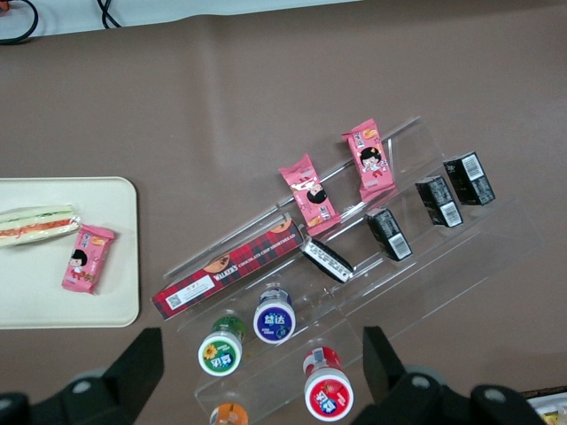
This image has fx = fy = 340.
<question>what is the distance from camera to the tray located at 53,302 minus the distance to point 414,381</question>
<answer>20.1 inches</answer>
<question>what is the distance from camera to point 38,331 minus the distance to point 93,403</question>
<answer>20.5 inches</answer>
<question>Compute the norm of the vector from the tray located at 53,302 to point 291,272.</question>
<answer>16.9 inches</answer>
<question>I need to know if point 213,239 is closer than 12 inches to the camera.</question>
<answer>No</answer>
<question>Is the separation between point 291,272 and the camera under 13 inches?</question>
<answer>No</answer>
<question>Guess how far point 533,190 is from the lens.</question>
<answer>24.2 inches</answer>
